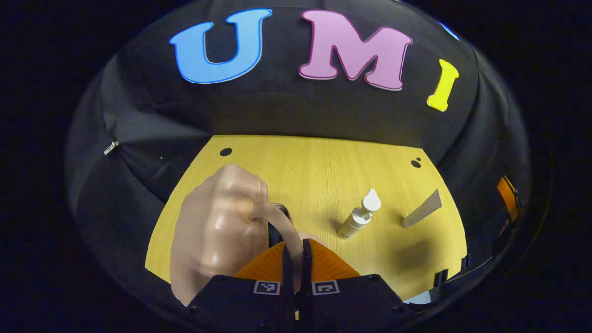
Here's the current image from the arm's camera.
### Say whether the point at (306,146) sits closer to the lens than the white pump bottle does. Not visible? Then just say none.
No.

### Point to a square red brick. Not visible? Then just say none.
none

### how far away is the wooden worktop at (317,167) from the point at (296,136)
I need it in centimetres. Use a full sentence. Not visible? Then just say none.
The Euclidean distance from the point at (296,136) to the wooden worktop at (317,167) measures 21.6 cm.

